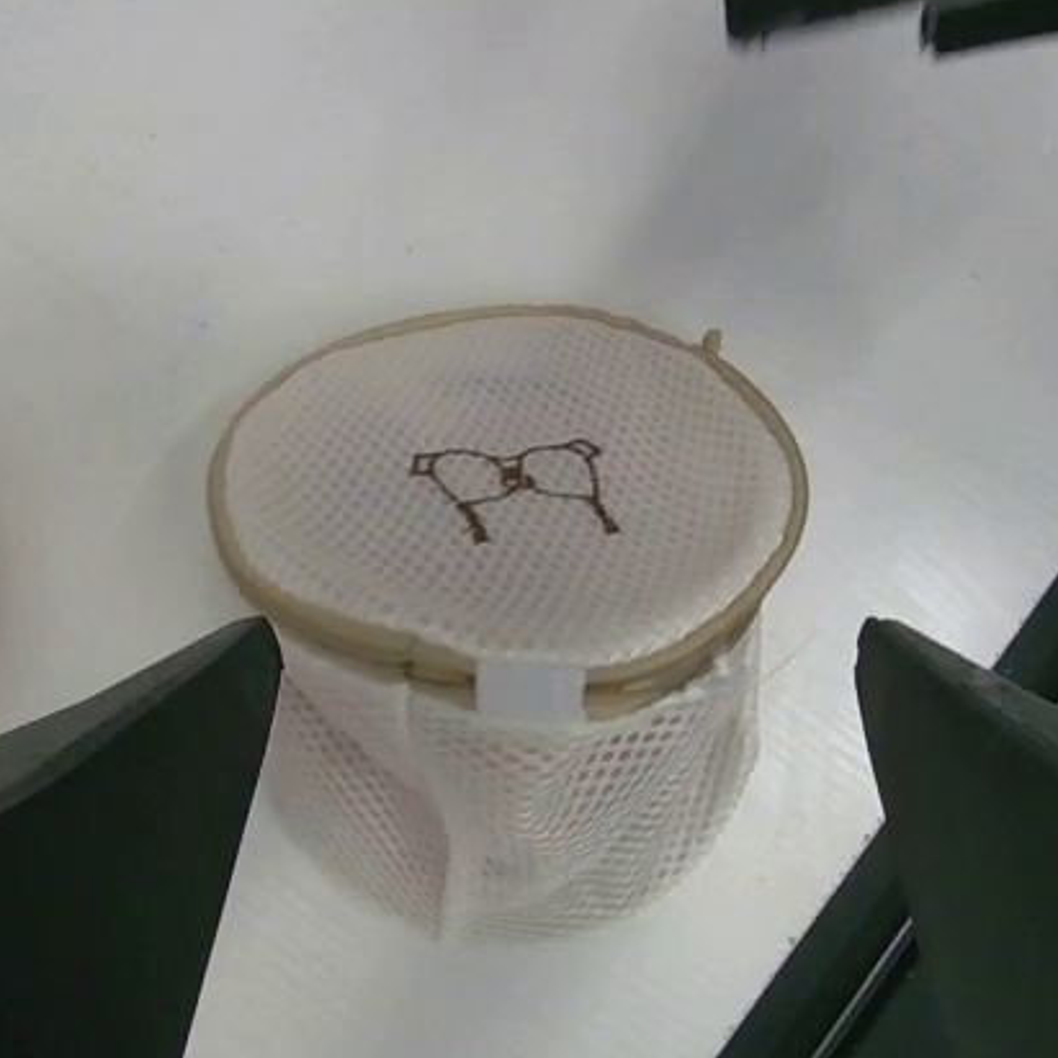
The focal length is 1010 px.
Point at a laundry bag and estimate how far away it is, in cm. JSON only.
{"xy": [508, 523], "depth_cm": 25.7}
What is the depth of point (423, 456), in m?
0.27
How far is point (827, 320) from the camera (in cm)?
36.6
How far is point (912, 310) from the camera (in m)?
0.37
